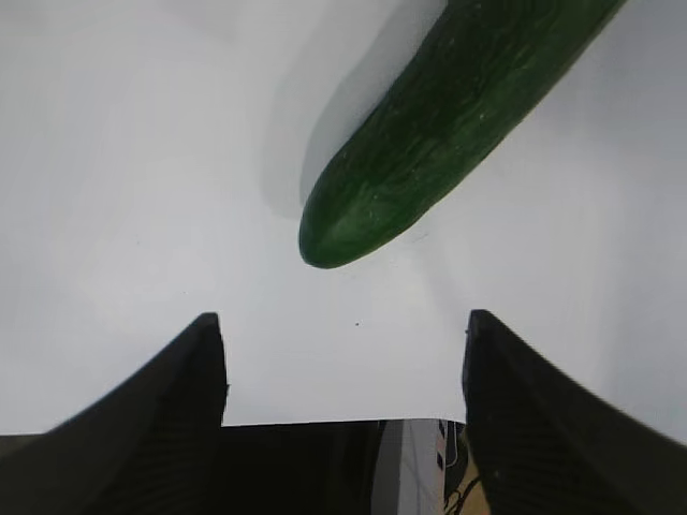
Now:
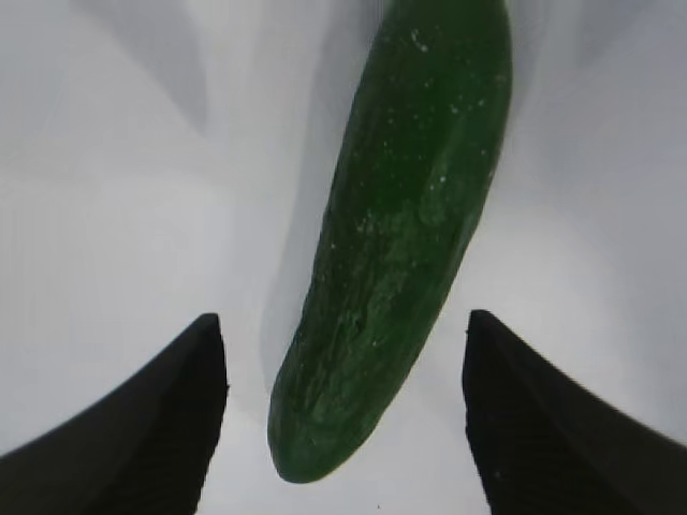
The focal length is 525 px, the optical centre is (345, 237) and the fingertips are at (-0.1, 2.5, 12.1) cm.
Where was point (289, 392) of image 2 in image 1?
[359, 160]
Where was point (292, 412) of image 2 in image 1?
[361, 178]
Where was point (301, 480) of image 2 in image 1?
[323, 263]
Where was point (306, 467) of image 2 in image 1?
[341, 246]
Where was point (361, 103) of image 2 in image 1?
out of view
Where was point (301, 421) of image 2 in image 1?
[367, 188]
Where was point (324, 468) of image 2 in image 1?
[357, 251]
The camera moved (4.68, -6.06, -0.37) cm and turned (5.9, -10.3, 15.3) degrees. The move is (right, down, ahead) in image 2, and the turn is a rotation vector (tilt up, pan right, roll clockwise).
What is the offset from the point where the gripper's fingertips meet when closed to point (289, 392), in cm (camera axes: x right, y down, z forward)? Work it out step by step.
In image 1: (359, 160)
Lens distortion: small
With the camera's turn undone = (359, 160) rotated by (-5.9, 10.3, -15.3) degrees = (439, 200)
Parallax in y = 200 - 392 = -192 px
Pixels from centre = 200 - 237 = -37 px
Depth = (focal length * move down - pixels from centre * move ahead) / parallax = (525 * (-6.06) - (-37) * (-0.37)) / (-192) = (-3181.5 - 13.69) / (-192) = -3195.19 / (-192) = 16.6 cm
Right of the camera = (x - centre x) * depth / focal length = (289 - 345) * 16.6 / 525 = -1.8 cm
Down from the camera = (y - centre y) * depth / focal length = (392 - 237) * 16.6 / 525 = 4.9 cm
Offset = (right, down, depth) - fingertips = (-1.8, 4.9, 16.6) - (-0.1, 2.5, 12.1) = (-1.7, 2.4, 4.5) cm
Between the fingers? no
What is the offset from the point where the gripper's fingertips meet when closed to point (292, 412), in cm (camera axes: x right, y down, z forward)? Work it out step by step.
In image 1: (361, 178)
Lens distortion: small
With the camera's turn undone = (361, 178) rotated by (-5.9, 10.3, -15.3) degrees = (446, 216)
Parallax in y = 216 - 412 = -196 px
Pixels from centre = 216 - 237 = -21 px
Depth = (focal length * move down - pixels from centre * move ahead) / parallax = (525 * (-6.06) - (-21) * (-0.37)) / (-196) = (-3181.5 - 7.77) / (-196) = -3189.27 / (-196) = 16.3 cm
Right of the camera = (x - centre x) * depth / focal length = (292 - 345) * 16.3 / 525 = -1.6 cm
Down from the camera = (y - centre y) * depth / focal length = (412 - 237) * 16.3 / 525 = 5.4 cm
Offset = (right, down, depth) - fingertips = (-1.6, 5.4, 16.3) - (-0.1, 2.5, 12.1) = (-1.5, 2.9, 4.2) cm
Between the fingers? no
